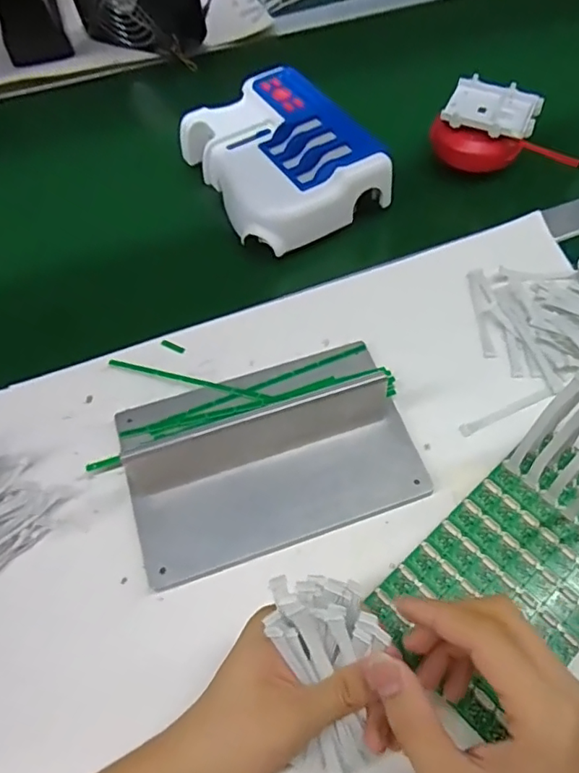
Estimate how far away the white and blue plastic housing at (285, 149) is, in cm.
50.5
